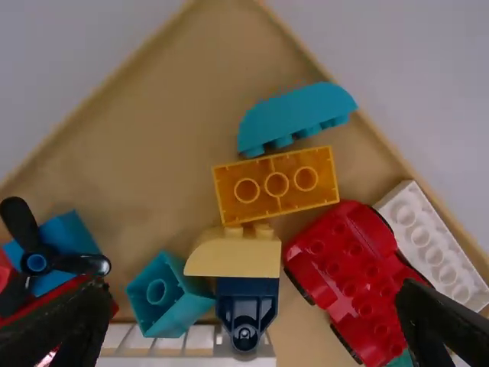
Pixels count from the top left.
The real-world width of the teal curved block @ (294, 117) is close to 2.5 cm.
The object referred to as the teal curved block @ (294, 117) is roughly 6.3 cm long.
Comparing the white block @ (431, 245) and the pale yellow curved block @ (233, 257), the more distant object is the white block.
